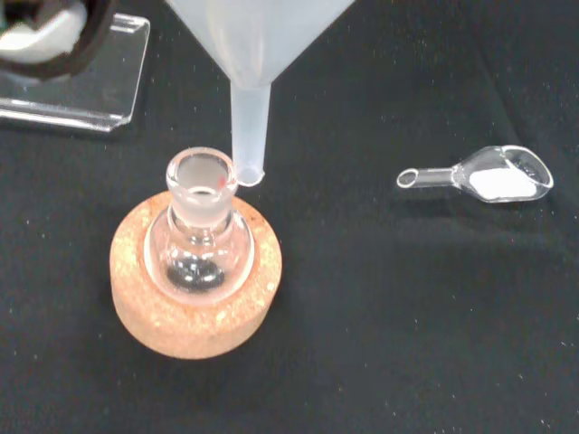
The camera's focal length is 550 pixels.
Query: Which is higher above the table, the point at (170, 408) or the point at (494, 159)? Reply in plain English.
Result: The one that's higher is the point at (494, 159).
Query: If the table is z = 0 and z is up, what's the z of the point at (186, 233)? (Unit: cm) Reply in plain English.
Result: The point at (186, 233) is 6.1 cm above the table.
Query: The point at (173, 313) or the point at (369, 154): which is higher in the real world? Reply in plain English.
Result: Of the point at (173, 313) and the point at (369, 154), the point at (173, 313) is higher.
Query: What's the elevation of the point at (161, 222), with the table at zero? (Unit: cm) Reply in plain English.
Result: Relative to the table, the height of the point at (161, 222) is 4.3 cm.
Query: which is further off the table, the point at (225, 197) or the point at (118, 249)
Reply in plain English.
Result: The one that's higher is the point at (225, 197).
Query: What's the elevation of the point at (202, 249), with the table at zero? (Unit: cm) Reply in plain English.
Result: The point at (202, 249) is 5.2 cm above the table.
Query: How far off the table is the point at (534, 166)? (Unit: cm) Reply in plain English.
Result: Relative to the table, the height of the point at (534, 166) is 1.6 cm.
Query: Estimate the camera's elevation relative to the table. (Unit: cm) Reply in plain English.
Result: The lens's height over the table is 25.2 cm.
